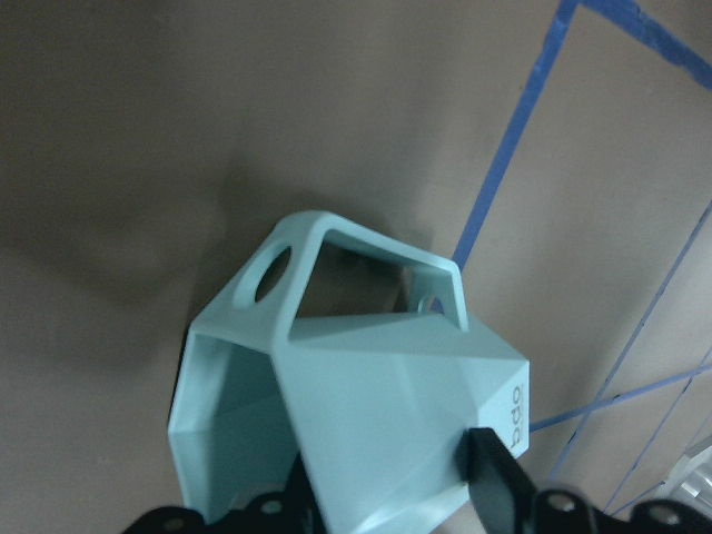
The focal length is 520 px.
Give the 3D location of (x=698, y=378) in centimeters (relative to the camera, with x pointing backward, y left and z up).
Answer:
(-58.7, -38.7, -12.5)

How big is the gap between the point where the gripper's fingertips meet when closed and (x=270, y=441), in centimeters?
4.9

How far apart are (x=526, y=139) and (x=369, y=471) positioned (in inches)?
5.63

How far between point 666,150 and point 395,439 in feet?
0.78

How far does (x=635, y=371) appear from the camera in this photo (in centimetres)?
43.6

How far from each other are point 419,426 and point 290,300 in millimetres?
48

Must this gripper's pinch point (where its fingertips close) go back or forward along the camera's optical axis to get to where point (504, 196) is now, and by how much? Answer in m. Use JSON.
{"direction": "forward", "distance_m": 0.054}

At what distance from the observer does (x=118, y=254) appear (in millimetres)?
133

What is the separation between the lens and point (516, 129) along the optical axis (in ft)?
0.65

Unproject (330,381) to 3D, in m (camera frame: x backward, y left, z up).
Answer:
(-0.127, 0.007, -0.028)

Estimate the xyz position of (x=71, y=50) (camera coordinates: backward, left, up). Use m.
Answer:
(-0.106, 0.059, 0.045)

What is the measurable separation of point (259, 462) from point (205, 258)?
0.251ft

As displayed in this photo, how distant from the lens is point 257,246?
6.14 inches

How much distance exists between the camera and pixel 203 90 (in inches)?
4.90

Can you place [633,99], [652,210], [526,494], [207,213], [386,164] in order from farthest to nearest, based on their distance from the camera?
[652,210], [633,99], [386,164], [207,213], [526,494]

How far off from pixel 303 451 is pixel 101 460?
0.09 m

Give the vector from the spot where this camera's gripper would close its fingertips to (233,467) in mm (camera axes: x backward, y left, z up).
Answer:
(-12, 54, -9)

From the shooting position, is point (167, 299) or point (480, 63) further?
point (480, 63)

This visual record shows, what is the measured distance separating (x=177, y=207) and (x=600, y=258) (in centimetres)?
24.3

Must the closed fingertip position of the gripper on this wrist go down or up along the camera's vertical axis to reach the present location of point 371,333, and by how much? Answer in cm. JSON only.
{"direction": "up", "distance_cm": 3.9}

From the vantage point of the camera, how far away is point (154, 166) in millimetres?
127

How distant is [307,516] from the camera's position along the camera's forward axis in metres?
0.11

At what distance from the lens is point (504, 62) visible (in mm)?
177

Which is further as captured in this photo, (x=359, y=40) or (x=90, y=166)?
(x=359, y=40)

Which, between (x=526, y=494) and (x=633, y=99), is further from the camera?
(x=633, y=99)

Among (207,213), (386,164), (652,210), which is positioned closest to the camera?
(207,213)

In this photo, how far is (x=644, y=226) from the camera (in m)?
0.31
